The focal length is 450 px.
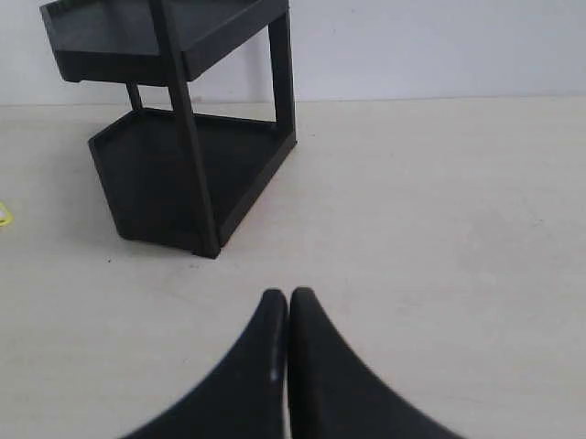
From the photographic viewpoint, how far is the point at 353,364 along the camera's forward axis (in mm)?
81

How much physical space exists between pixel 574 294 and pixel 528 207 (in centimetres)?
11.5

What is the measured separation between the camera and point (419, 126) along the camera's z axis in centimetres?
59.7

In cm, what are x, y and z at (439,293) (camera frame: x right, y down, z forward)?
(11.6, 7.2, 35.6)

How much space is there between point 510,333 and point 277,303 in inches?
10.93

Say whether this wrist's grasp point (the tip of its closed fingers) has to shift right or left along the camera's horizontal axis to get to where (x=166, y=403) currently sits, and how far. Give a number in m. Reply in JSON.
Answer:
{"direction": "left", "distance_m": 0.081}

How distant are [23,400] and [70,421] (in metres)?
0.04

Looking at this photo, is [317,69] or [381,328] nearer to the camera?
[381,328]

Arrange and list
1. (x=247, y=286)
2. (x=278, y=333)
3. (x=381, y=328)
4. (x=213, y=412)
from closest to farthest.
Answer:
(x=213, y=412), (x=278, y=333), (x=381, y=328), (x=247, y=286)

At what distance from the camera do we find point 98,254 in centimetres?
41.9

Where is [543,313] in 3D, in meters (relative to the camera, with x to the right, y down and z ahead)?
(0.185, 0.082, 0.335)

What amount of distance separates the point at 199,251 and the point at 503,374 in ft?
0.84

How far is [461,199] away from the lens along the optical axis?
45.7 centimetres

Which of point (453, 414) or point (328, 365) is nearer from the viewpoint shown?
point (328, 365)

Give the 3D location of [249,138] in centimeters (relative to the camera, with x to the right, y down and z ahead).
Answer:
(-5.2, -7.8, 55.9)

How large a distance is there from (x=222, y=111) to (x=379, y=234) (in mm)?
369

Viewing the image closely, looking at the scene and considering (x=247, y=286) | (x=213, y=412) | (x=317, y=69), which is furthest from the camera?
(x=317, y=69)

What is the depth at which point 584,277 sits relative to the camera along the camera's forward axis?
0.36 m

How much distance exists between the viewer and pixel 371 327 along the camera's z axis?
33.3 centimetres

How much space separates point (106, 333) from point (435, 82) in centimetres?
53.6

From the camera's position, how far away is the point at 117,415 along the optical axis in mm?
289

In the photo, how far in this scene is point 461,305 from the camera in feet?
1.13

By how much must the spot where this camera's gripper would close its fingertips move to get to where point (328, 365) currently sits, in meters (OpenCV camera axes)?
(0.007, -0.003, -0.041)

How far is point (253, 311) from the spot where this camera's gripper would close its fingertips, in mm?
240

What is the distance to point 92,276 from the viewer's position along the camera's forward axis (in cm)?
39.5

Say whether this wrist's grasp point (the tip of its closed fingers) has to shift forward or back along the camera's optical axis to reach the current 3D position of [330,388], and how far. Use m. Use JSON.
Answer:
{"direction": "back", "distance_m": 0.048}
